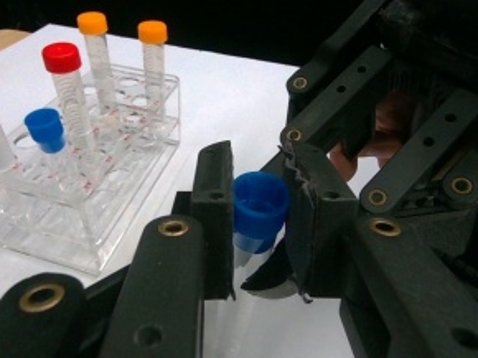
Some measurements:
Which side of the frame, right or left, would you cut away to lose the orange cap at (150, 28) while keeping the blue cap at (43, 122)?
right

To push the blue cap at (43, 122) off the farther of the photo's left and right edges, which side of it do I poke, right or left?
left

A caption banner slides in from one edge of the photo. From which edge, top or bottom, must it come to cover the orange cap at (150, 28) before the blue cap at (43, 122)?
top

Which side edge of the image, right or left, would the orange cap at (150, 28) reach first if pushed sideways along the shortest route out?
left

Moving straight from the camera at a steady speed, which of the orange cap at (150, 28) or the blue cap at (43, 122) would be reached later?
the orange cap

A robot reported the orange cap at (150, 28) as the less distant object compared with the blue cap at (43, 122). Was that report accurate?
no

